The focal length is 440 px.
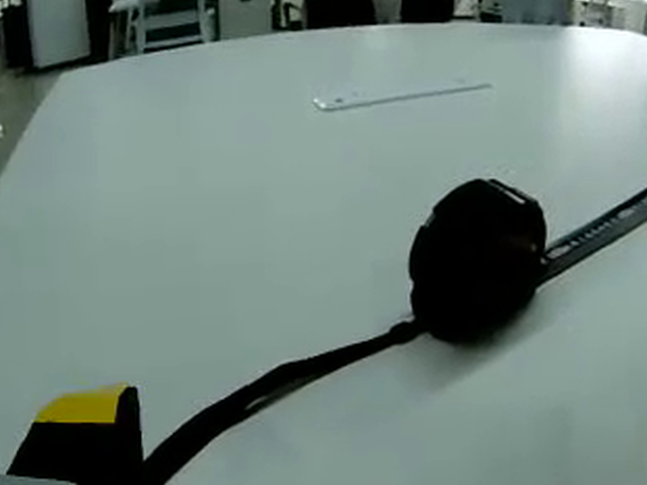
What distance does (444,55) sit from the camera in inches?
34.10

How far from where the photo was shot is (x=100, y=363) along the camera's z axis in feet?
0.82

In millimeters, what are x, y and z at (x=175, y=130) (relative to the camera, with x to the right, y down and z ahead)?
(-199, -138, 547)

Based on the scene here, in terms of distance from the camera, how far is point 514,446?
0.642 feet

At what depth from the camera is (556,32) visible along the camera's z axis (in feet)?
4.12

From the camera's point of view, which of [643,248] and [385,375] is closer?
[385,375]

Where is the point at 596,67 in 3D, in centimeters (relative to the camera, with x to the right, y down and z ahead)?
(63.5, -40.8, 84.1)

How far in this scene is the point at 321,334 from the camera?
27.2 cm

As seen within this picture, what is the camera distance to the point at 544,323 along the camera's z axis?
10.25 inches

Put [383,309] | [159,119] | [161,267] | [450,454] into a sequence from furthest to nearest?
[159,119] → [161,267] → [383,309] → [450,454]

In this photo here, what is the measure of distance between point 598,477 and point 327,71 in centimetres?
72.8

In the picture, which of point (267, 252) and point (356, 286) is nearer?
point (356, 286)

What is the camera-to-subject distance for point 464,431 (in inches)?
8.18

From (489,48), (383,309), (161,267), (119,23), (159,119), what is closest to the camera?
(383,309)

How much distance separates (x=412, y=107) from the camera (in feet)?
1.94

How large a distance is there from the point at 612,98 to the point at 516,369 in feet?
2.17

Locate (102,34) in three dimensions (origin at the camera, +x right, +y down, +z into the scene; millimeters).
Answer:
(-2697, -2210, 4282)

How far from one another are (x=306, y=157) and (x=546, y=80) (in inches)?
21.64

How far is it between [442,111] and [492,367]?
431 mm

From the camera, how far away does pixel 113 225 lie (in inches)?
14.66

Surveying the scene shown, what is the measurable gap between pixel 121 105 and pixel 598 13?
18.376 ft

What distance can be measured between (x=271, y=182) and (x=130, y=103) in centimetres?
38.8

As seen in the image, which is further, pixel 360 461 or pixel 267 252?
pixel 267 252
